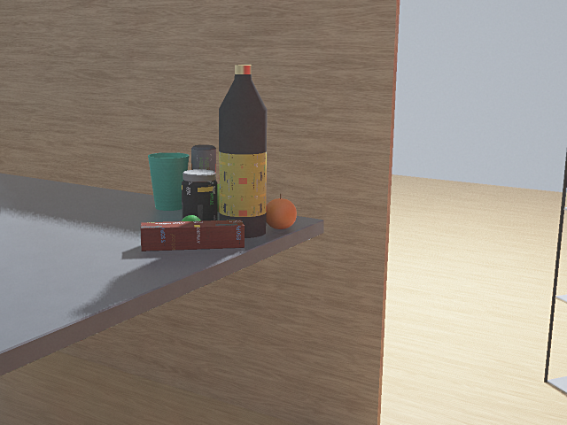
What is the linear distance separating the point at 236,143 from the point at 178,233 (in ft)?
0.63

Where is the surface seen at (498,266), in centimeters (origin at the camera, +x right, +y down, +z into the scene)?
(102.9, 25.7, 354.9)

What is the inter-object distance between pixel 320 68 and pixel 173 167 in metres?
0.48

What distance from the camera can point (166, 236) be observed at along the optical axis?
4.158 ft

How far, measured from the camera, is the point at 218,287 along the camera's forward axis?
2.09m

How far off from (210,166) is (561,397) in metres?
1.34

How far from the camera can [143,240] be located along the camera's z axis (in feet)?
4.14

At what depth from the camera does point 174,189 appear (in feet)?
5.14

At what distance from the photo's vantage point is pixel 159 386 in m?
2.25

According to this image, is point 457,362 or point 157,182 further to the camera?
point 457,362

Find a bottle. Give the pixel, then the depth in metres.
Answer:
(243, 154), 1.327 metres

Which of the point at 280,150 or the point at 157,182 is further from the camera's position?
the point at 280,150

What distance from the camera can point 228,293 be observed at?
6.816 ft

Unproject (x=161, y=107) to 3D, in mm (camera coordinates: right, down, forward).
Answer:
(-341, -294, 2077)

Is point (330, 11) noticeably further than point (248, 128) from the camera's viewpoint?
Yes

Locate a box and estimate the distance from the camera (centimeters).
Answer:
(191, 235), 127.5 centimeters

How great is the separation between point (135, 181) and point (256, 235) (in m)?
0.91

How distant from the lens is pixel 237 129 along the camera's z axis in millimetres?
1318

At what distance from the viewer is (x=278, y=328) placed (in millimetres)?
2011
